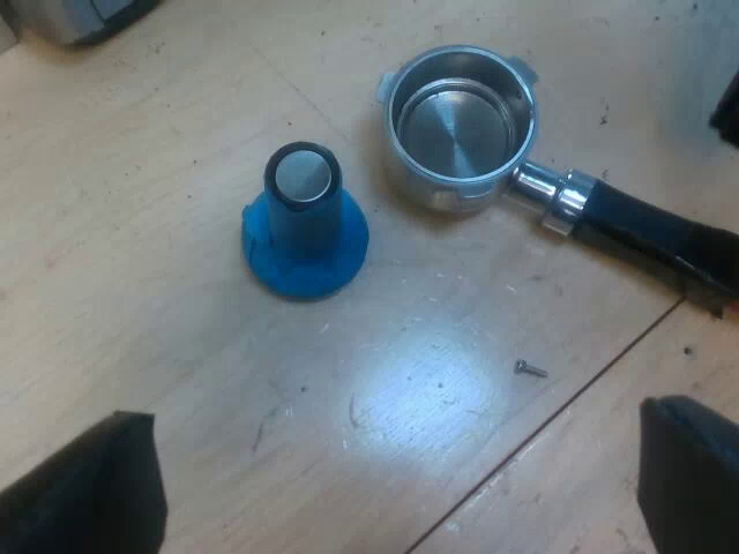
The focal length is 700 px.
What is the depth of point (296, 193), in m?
0.22
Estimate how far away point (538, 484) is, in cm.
27.8
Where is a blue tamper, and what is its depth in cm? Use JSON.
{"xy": [304, 230], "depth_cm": 23.7}
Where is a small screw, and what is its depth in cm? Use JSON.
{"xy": [522, 366], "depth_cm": 28.8}
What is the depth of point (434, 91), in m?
0.29
